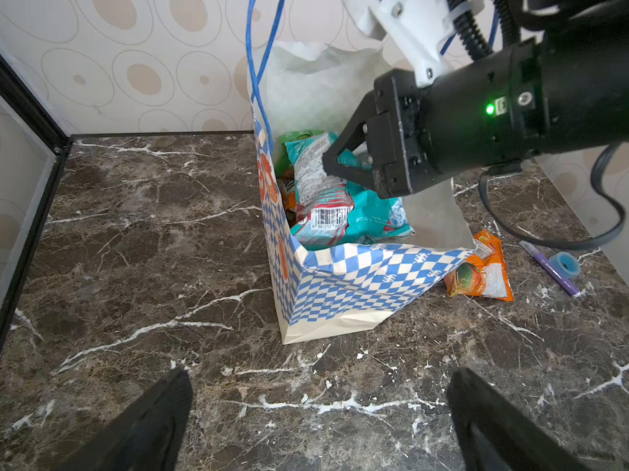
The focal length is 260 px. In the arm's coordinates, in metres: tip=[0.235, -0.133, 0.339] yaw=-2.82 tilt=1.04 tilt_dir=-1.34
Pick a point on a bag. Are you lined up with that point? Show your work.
Bag: at (352, 281)
Going straight down, the gripper lands at: (284, 405)
Offset right in the picture ≈ 0.045 m
Offset up in the picture ≈ 0.080 m
Picture right, in the arm's axes = (cos(yaw), sin(yaw)) = (cos(-2.82), sin(-2.82)) = (-0.949, -0.316)
Picture up, in the arm's axes = (-sin(yaw), cos(yaw)) = (0.316, -0.949)
Move = offset right · picture right + offset up · picture up = 0.045 · (-0.949, -0.316) + 0.080 · (0.316, -0.949) = (-0.017, -0.090) m
Goal = tip + move = (0.235, -0.133) + (-0.017, -0.090) = (0.218, -0.223) m
Length of the move = √((-0.017)² + (-0.090)²) = 0.092 m
Lined up (within 0.02 m)? 0.092 ≥ 0.02, so no
